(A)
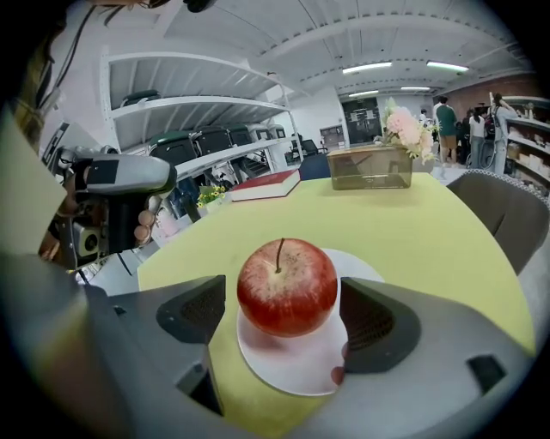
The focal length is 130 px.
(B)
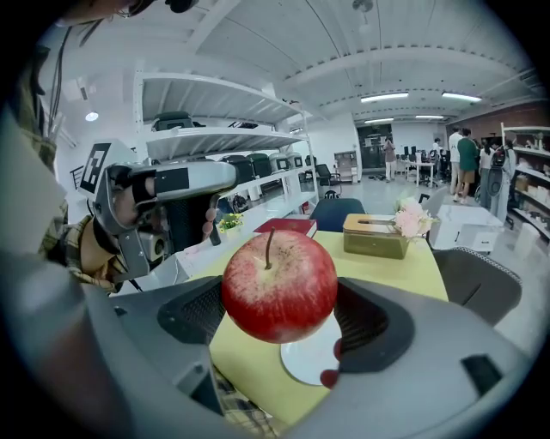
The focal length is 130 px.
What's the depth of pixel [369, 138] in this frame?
around 481.2 cm
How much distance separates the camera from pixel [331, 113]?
around 400.4 cm
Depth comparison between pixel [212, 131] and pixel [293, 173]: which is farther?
pixel [293, 173]
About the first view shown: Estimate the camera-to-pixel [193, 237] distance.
around 36.6 cm
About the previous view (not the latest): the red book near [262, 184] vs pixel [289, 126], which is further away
pixel [289, 126]
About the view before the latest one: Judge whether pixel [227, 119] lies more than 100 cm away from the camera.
yep
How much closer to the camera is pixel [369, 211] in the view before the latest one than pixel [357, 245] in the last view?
16.5 cm
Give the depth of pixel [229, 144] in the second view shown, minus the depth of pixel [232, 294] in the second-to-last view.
106.2 cm
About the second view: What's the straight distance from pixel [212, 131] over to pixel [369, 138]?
around 700.2 cm
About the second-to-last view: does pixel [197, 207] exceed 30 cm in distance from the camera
yep
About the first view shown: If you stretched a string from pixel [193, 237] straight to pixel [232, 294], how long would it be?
around 29.4 cm
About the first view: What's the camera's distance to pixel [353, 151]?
around 26.7 cm
